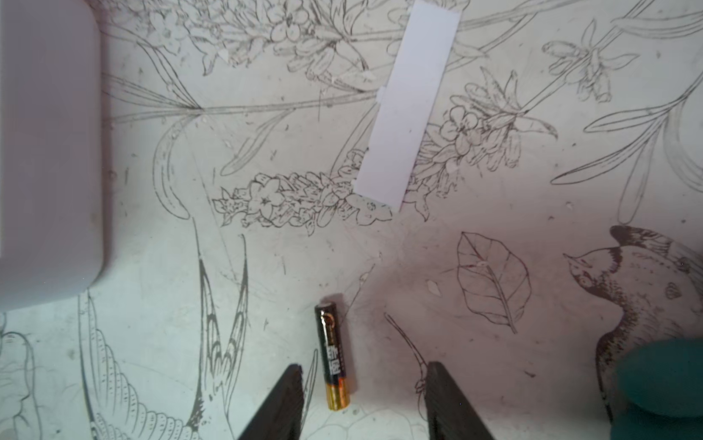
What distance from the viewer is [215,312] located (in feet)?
0.468

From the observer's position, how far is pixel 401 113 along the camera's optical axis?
138mm

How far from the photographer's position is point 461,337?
0.136 m

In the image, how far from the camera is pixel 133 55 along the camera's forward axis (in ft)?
0.490

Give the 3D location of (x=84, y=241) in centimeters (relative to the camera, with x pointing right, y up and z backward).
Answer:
(-12.0, -0.9, -13.4)

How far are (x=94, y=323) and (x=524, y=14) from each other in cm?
25.6

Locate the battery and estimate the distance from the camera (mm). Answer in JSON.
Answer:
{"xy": [334, 357], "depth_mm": 130}

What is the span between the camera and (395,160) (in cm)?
13.7

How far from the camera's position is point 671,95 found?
0.134m

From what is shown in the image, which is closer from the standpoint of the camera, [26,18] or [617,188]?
[26,18]

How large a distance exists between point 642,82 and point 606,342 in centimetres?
12.0

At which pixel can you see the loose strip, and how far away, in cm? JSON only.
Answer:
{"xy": [408, 105], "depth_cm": 13.9}

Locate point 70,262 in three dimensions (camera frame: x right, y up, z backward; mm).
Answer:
(-120, -17, -128)

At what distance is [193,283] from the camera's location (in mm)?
144

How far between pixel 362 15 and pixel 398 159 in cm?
7.1

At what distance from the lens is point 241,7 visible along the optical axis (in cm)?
14.7

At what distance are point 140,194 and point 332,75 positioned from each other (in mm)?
110

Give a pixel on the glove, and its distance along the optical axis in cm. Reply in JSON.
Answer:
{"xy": [690, 387], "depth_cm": 11.1}
